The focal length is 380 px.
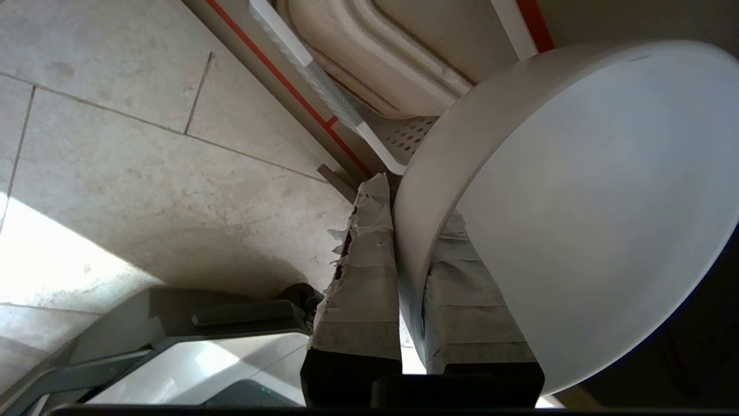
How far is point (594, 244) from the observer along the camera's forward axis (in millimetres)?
133

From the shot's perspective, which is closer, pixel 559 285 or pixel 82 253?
pixel 559 285

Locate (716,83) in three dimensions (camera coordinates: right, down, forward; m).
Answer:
(0.079, -0.029, 0.084)

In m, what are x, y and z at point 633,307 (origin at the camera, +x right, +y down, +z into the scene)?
(0.093, 0.034, 0.130)

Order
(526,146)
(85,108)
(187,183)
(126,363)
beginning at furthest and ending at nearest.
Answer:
(187,183) > (85,108) > (126,363) > (526,146)

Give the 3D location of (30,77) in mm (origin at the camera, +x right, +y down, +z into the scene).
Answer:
(-446, -176, 489)

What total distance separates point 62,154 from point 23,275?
0.661 ft

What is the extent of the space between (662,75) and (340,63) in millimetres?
331

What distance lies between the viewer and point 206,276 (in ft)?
2.238

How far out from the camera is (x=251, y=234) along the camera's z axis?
68.8cm

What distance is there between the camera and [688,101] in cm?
9.3

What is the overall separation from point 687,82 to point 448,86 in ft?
0.676

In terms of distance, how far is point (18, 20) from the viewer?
18.34 inches

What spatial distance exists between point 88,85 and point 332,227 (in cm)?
44.4

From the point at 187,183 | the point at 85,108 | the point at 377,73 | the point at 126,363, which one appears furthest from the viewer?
the point at 187,183

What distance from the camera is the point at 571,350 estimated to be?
0.434 feet

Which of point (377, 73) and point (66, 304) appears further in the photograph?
point (66, 304)

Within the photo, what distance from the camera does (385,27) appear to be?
0.828 ft

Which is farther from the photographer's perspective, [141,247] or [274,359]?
[141,247]

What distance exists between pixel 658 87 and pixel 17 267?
77.1 cm

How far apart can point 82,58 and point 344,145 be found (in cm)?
37.4

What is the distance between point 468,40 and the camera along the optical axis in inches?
10.53

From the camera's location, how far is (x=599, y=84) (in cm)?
9.9
